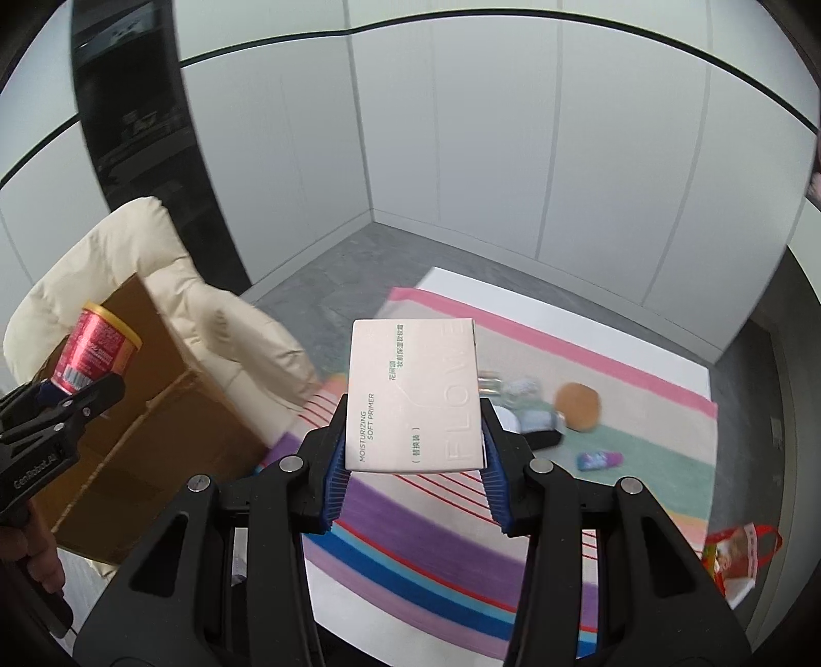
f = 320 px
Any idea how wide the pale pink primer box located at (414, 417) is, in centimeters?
I'd say 4.0 cm.

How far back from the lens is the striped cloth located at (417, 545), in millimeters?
I'd say 263 mm.

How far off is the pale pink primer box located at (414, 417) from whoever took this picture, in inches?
Roughly 3.6 in.

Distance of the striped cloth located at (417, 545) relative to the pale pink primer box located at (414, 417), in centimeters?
26.2 cm or so.

